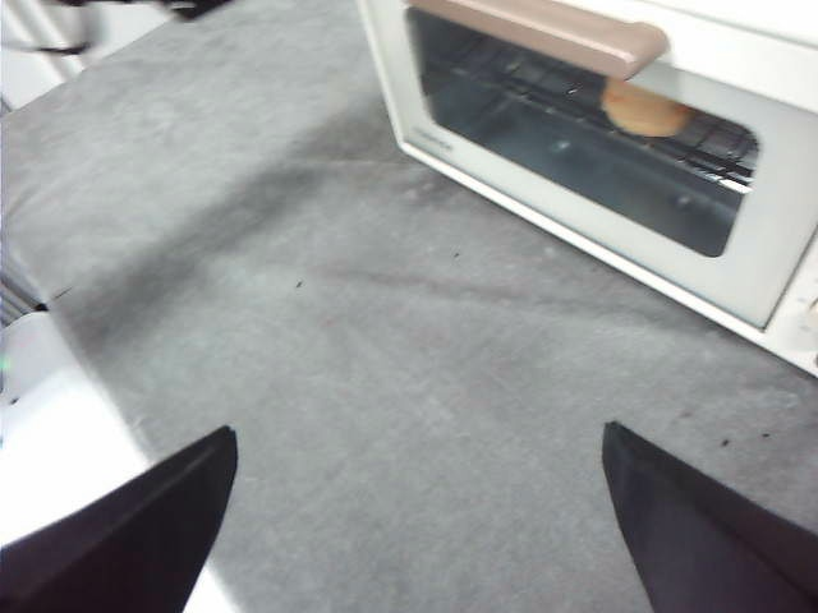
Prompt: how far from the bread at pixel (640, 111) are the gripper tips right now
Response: Approximately 27.2 cm.

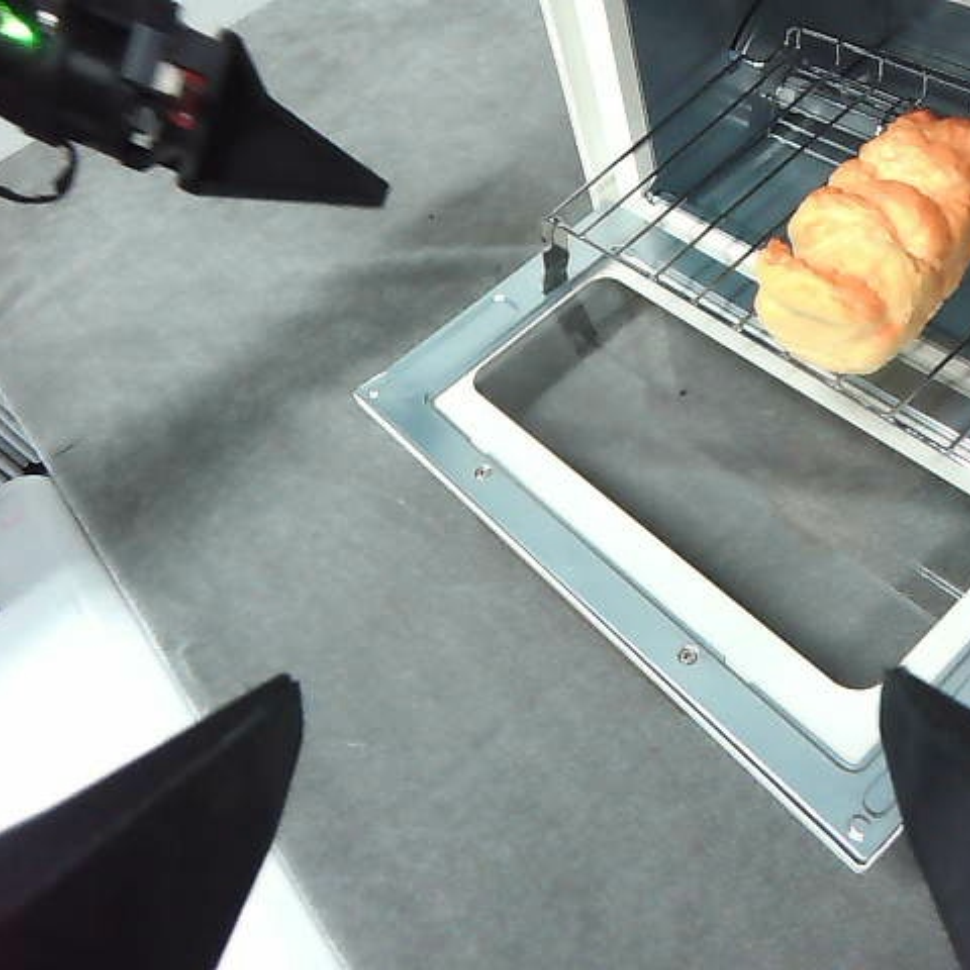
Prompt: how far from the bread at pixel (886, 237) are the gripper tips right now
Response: Approximately 22.2 cm.

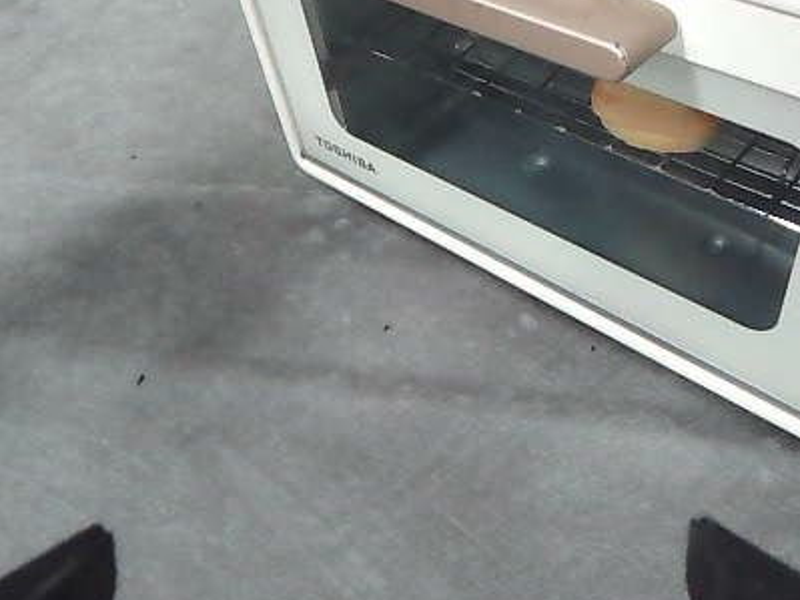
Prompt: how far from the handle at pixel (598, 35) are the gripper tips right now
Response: Approximately 17.8 cm.

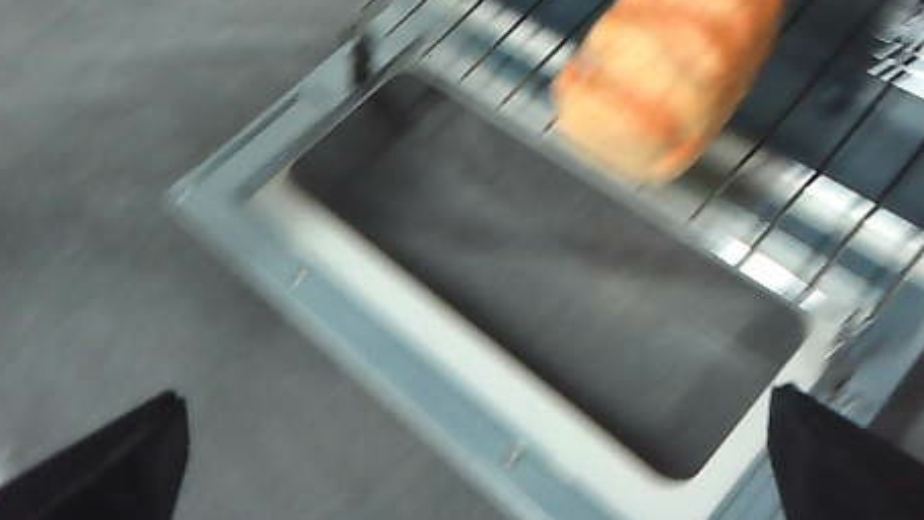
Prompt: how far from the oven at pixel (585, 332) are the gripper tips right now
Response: Approximately 27.8 cm.

